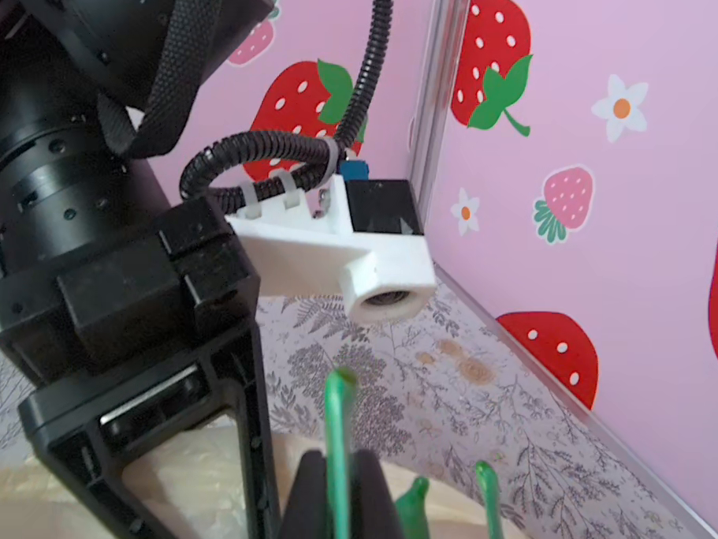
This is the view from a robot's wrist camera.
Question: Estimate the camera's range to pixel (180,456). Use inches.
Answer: 6.7in

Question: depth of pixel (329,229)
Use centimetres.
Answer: 19.9cm

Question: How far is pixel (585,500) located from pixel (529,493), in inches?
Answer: 1.9in

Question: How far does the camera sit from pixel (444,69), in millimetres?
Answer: 733mm

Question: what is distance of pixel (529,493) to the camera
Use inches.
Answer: 19.4in

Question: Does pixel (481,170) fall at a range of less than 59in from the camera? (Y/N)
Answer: Y

